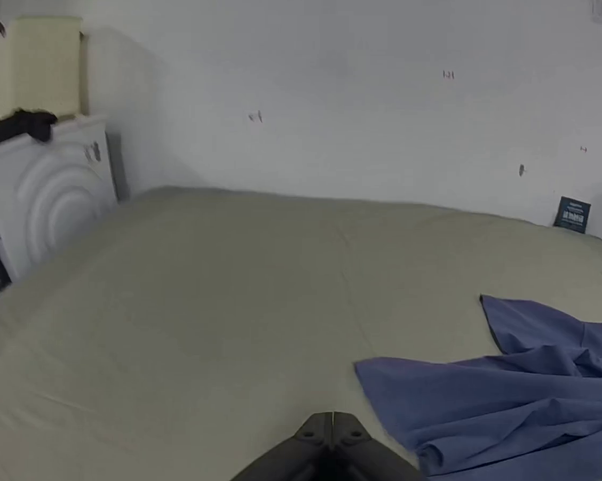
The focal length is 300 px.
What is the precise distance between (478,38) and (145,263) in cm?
117.9

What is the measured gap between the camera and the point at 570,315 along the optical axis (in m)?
0.387

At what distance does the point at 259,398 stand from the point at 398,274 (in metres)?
0.354

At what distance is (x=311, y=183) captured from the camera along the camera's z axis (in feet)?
3.598

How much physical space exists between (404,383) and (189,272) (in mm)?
431

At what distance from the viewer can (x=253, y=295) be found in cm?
49.0

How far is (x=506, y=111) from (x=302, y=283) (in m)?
0.948

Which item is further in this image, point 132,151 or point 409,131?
point 132,151

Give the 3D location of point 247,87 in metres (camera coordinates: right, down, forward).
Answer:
(-0.197, -0.547, 0.999)

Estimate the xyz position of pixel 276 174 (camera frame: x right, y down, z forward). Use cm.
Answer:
(-9.1, -24.4, 110.8)

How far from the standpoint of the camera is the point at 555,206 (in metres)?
0.923

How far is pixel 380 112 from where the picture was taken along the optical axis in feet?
3.123

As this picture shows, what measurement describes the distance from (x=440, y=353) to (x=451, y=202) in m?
0.806

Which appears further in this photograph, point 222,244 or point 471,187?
point 471,187

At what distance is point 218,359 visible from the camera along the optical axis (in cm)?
36.2

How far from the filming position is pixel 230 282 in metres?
0.524

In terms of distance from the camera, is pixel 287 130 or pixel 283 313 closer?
pixel 283 313

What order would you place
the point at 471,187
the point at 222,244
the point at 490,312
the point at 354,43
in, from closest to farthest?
the point at 490,312, the point at 222,244, the point at 354,43, the point at 471,187

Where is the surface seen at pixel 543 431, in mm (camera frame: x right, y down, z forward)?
(273, 208, 217)

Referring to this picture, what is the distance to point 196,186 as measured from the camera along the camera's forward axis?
1.188 m

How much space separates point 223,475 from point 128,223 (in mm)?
769

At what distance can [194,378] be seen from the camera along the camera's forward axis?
33.3cm

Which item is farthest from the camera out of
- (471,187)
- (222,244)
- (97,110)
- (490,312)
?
(97,110)
